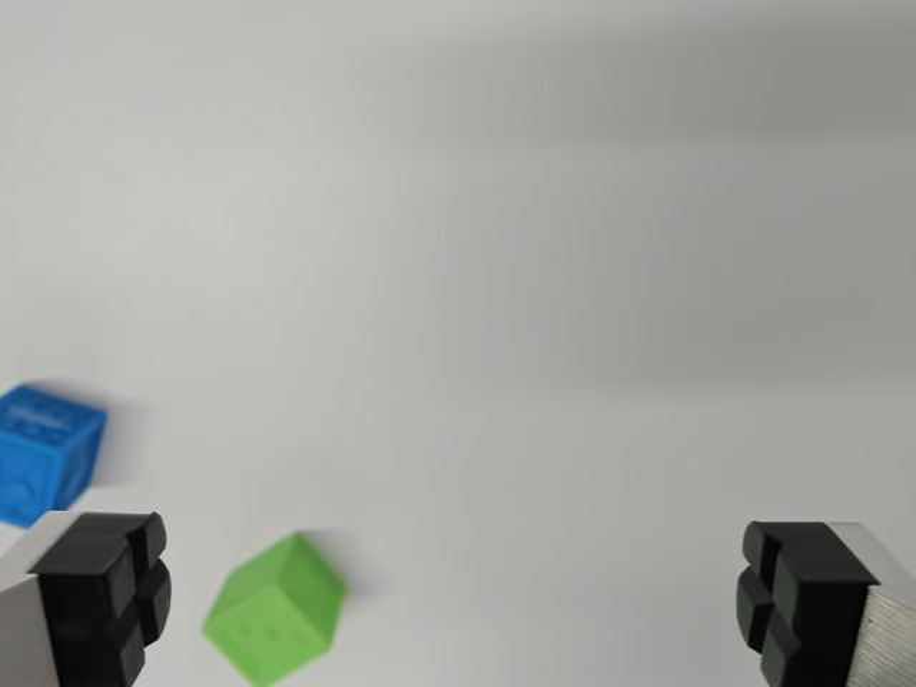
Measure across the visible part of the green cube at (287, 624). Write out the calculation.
Real size ≈ 7.5 cm
Endpoints: (241, 566), (314, 659)
Size in pixels = sqrt((314 - 241)^2 + (659 - 566)^2) = 118 px
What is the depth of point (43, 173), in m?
0.390
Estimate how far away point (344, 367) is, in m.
0.423
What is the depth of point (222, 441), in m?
0.438
